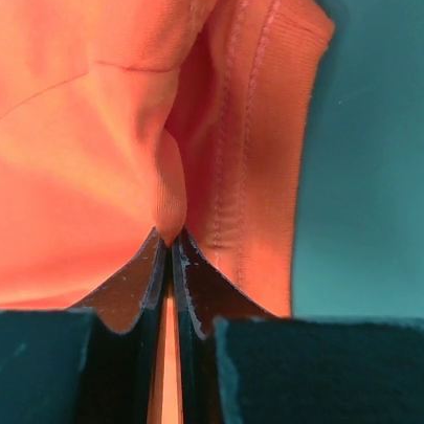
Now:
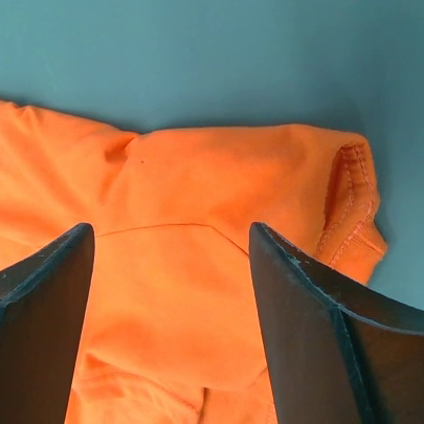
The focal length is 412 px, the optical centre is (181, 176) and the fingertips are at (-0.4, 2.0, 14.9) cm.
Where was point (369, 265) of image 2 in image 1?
[308, 58]
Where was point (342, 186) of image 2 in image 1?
out of view
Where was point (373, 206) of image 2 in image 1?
out of view
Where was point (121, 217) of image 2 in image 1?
out of view
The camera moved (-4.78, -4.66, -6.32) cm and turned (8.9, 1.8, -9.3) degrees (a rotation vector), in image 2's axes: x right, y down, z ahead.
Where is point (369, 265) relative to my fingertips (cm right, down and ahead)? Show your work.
Same point in image 1: (308, 58)
Lens distortion: small
With the camera's turn undone = (308, 58) rotated by (-8.9, -1.8, 9.3) degrees = (302, 145)
Disparity in y = 145 - 265 = -120 px
Pixels from centre = 145 - 176 = -31 px
Depth = (focal length * move down - pixels from centre * move ahead) / disparity = (412 * (-4.66) - (-31) * (-6.32)) / (-120) = (-1919.92 - 195.92) / (-120) = -2115.84 / (-120) = 17.6 cm
Right of the camera = (x - centre x) * depth / focal length = (369 - 181) * 17.6 / 412 = 8.0 cm
Down from the camera = (y - centre y) * depth / focal length = (265 - 176) * 17.6 / 412 = 3.8 cm
Offset = (right, down, depth) - fingertips = (8.0, 3.8, 17.6) - (-0.4, 2.0, 14.9) = (8.4, 1.8, 2.7) cm
Between the fingers? no
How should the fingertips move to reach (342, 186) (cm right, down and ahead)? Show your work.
Same point in image 1: out of view, so can't triangulate
Depth ~ 17.5 cm
Right of the camera = (x - centre x) * depth / focal length = (342 - 181) * 17.5 / 412 = 6.8 cm
Down from the camera = (y - centre y) * depth / focal length = (186 - 176) * 17.5 / 412 = 0.4 cm
Offset = (right, down, depth) - fingertips = (6.8, 0.4, 17.5) - (-0.4, 2.0, 14.9) = (7.2, -1.6, 2.6) cm
Between the fingers? no
